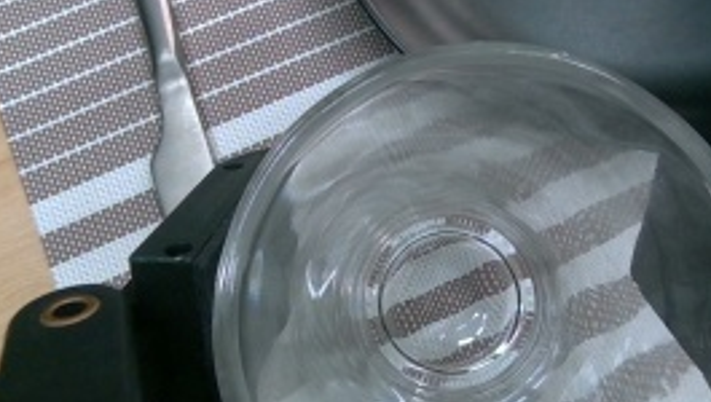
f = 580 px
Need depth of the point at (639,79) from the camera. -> From the viewpoint of this photo, the point at (639,79) is 18.5 cm away.
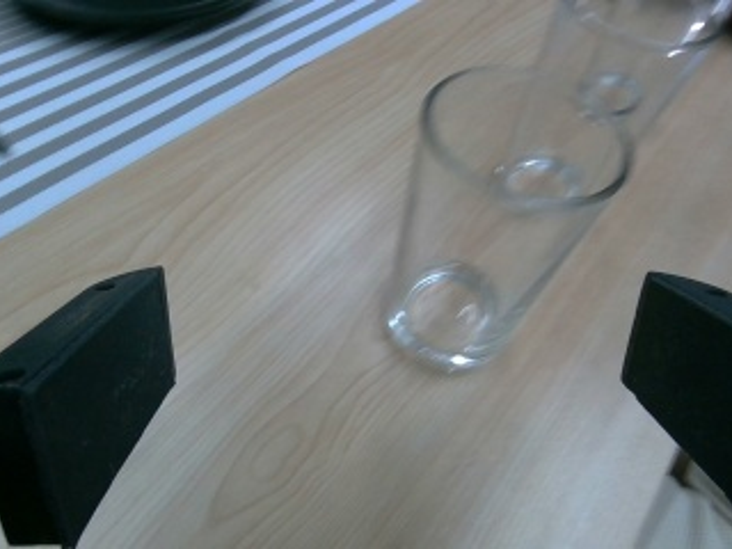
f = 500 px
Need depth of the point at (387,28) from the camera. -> From the viewpoint of this photo, the point at (387,28) is 38.5 cm away.
